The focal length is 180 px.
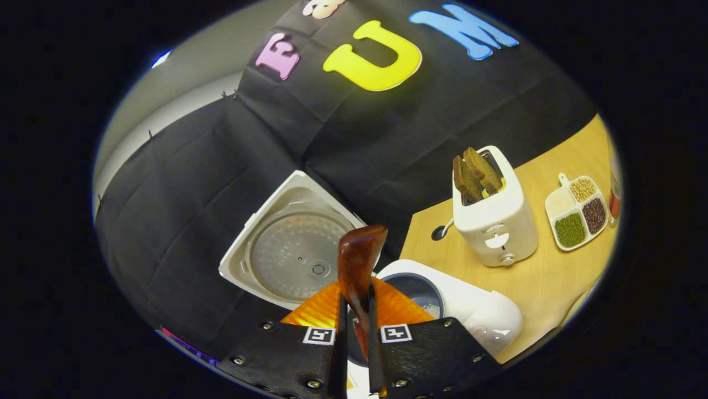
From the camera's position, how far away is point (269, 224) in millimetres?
243

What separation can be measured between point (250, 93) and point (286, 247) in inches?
44.23

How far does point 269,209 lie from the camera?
0.239 m

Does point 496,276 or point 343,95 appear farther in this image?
point 343,95

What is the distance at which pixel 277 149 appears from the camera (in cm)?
86.0

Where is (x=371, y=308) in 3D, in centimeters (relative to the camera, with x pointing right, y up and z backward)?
(1.0, -7.2, -8.9)

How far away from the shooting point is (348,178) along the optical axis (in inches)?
33.14

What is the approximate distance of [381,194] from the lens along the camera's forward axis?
2.703 ft

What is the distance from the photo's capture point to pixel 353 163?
0.781m

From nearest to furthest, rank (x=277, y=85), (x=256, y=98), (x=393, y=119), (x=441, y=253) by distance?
(x=441, y=253) → (x=393, y=119) → (x=277, y=85) → (x=256, y=98)

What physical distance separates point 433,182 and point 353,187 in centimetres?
37.9

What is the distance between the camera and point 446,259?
0.406 meters

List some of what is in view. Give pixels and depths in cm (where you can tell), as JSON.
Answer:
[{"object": "pot", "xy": [426, 305]}, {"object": "white toaster", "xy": [495, 221], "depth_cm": 20.2}, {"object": "wooden table", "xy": [542, 277]}, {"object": "cooker", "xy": [487, 313]}, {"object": "spoon", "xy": [359, 257], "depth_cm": 9.1}]

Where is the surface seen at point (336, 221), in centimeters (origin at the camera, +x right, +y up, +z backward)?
(-3.0, -3.6, -28.5)

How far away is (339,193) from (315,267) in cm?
65.7

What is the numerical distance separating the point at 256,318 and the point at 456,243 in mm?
829

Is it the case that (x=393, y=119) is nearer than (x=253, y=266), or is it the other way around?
(x=253, y=266)

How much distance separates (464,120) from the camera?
0.460 meters
